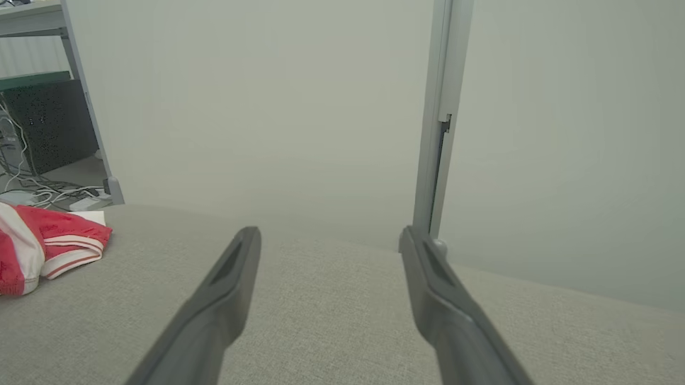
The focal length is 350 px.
<question>Hey, which is nearer the camera, the point at (467, 93) or the point at (370, 279)?
a. the point at (370, 279)
b. the point at (467, 93)</question>
<answer>a</answer>
<question>What distance separates the point at (634, 249) from the camera?
a. 68 inches
b. 24 inches
c. 40 inches
d. 114 inches</question>
<answer>b</answer>
<question>Say the depth of the point at (467, 69).
a. 208 inches
b. 50 inches
c. 102 inches
d. 24 inches</question>
<answer>d</answer>
<question>which is nearer, the point at (498, 371) or the point at (385, 275)
a. the point at (385, 275)
b. the point at (498, 371)</question>
<answer>b</answer>
<question>Range to the point at (5, 158)?
a. 293 inches
b. 138 inches
c. 65 inches</question>
<answer>c</answer>
